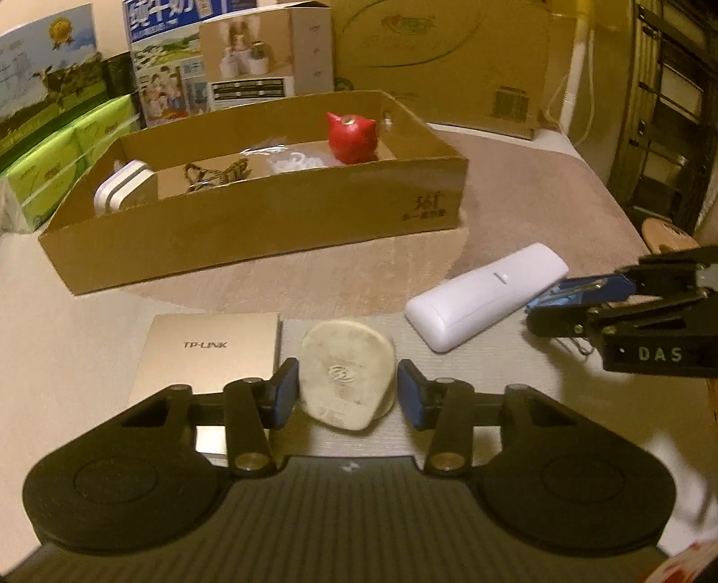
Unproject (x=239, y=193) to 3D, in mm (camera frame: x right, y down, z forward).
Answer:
(-69, -56, 195)

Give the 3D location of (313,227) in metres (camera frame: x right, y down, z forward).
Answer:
(-0.025, -0.040, 0.230)

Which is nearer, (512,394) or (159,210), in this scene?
(512,394)

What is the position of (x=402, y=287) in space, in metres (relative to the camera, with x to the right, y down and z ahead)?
(0.035, 0.002, 0.219)

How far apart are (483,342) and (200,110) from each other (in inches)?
20.85

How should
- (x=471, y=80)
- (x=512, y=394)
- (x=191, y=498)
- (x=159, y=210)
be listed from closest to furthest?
1. (x=191, y=498)
2. (x=512, y=394)
3. (x=159, y=210)
4. (x=471, y=80)

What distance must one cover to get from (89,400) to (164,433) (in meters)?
0.154

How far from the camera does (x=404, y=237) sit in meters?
0.256

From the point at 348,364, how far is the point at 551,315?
11.5cm

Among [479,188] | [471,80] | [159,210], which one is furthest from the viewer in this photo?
[471,80]

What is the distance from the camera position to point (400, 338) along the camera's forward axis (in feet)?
0.629

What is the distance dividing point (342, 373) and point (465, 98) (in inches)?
17.60

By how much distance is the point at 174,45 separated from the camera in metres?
0.371

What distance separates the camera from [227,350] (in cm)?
17.5

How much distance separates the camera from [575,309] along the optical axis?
5.69 inches

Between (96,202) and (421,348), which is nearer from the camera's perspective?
(421,348)

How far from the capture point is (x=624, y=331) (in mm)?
107

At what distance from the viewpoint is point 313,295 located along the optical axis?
8.45 inches

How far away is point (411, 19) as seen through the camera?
34.3 cm

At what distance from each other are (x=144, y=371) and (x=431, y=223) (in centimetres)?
22.6

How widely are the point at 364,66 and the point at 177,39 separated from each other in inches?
11.82

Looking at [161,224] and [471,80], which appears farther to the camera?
[471,80]

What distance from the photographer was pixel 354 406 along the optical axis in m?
0.133
